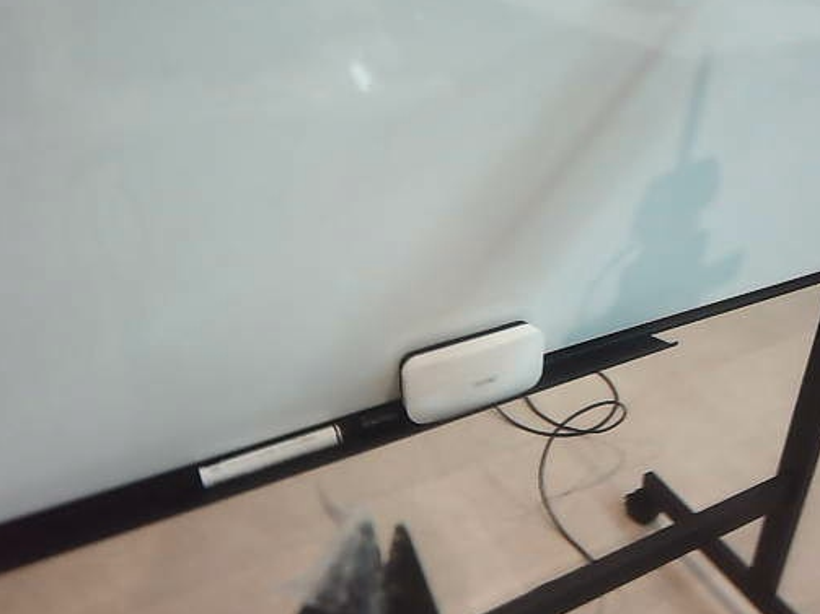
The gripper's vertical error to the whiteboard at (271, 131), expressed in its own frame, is 3 inches down.
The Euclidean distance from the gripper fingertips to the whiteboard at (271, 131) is 16 inches.
